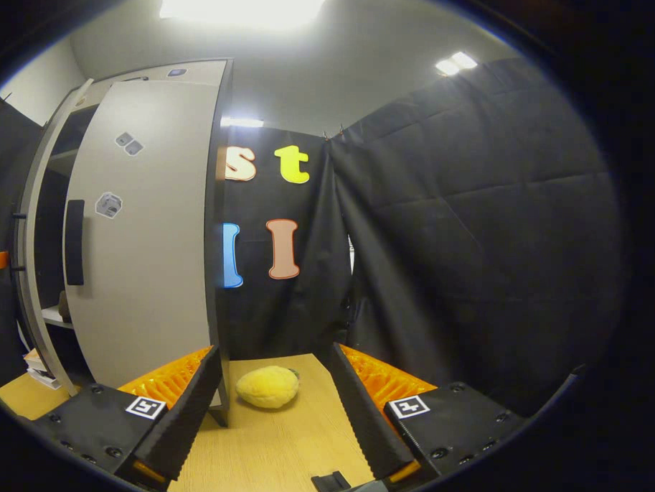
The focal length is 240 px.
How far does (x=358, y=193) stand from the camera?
1.07 m

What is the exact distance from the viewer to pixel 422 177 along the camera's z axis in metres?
0.79

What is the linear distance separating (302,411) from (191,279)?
1.658 ft

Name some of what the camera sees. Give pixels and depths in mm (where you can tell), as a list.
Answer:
- table (276, 455)
- shoe (63, 305)
- yellow plush toy (266, 386): 468 mm

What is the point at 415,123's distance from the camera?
2.623ft

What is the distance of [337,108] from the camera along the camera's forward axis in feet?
3.70

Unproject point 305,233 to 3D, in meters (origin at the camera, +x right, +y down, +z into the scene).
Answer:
(-0.106, -0.071, 1.105)

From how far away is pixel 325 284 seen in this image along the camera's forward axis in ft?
3.63

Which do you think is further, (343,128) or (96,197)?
(343,128)

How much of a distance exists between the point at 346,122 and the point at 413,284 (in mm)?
1090

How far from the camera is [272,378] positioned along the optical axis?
500mm

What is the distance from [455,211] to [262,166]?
894mm

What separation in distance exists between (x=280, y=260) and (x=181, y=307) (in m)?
0.72

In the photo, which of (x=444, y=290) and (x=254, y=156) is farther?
(x=254, y=156)

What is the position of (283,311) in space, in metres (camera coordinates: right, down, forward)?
(-0.201, 0.357, 1.047)

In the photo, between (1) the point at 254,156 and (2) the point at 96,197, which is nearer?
(2) the point at 96,197

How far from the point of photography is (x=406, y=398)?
7.2 centimetres

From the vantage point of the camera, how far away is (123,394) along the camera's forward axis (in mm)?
44
